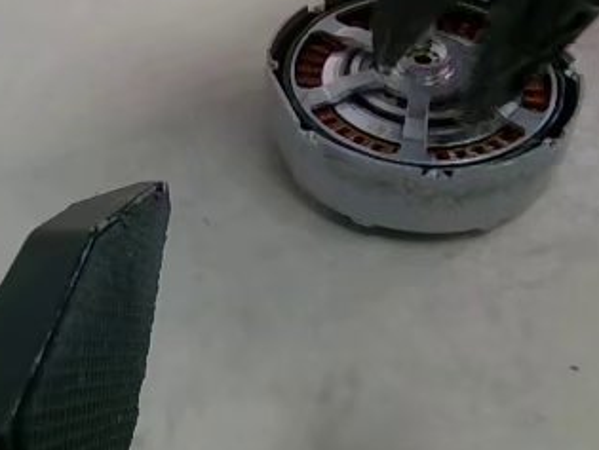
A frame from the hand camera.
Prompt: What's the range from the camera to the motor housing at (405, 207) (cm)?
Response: 18.9 centimetres

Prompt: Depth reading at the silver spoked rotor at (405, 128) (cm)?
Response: 19.2 centimetres

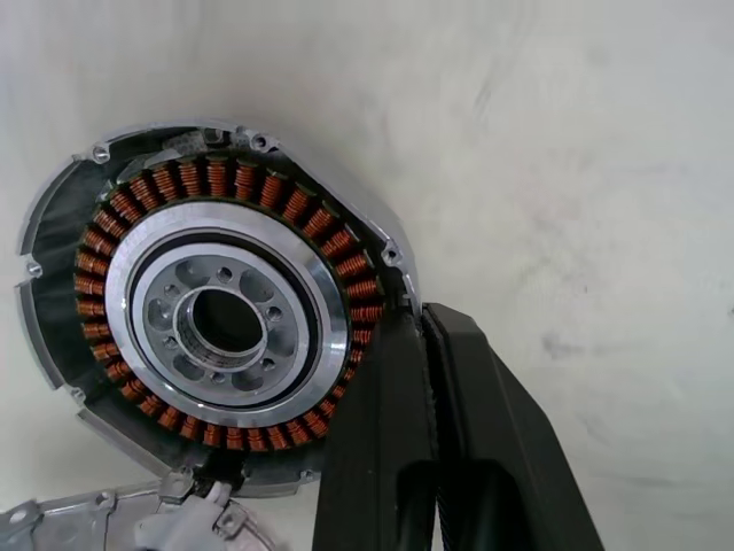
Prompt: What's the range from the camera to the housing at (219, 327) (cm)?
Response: 11.3 centimetres

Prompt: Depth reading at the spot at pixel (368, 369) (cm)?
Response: 7.2 centimetres

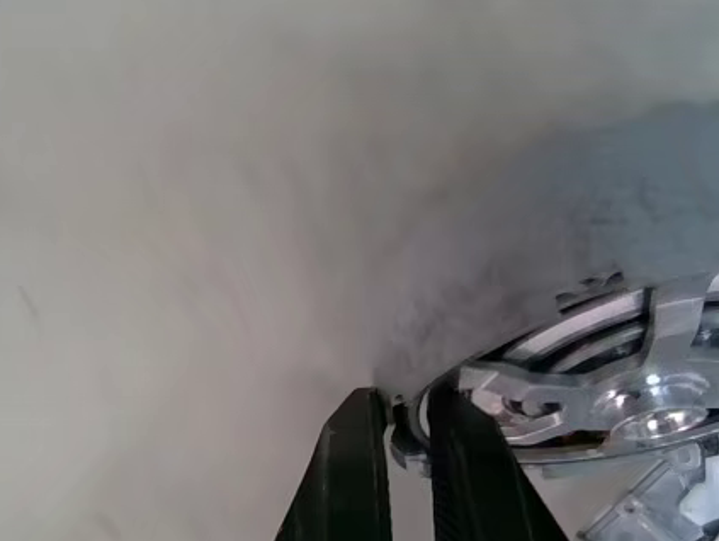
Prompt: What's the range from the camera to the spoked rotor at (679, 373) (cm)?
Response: 9.6 centimetres

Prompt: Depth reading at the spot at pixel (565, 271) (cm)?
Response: 7.8 centimetres

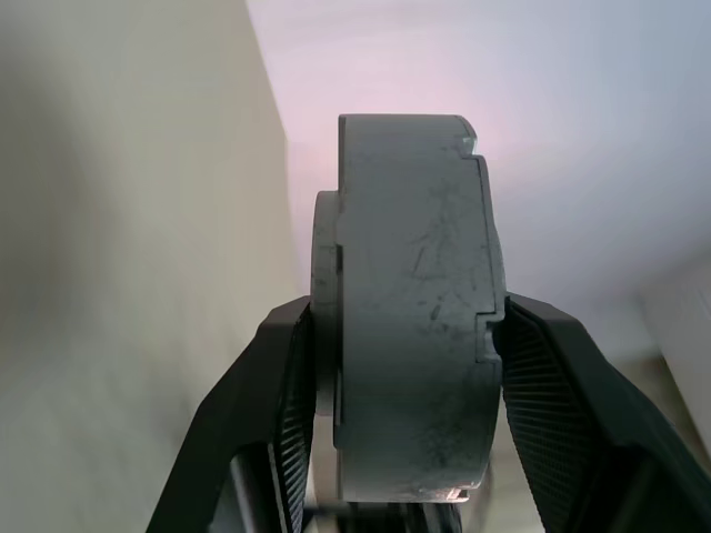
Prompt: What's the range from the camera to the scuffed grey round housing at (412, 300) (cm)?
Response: 8.2 centimetres

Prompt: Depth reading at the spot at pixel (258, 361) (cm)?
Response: 7.1 centimetres

